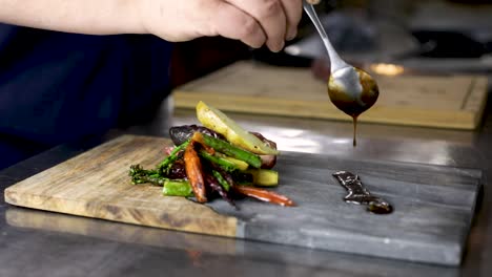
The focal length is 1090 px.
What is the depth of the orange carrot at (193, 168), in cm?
98.1
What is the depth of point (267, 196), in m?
0.974
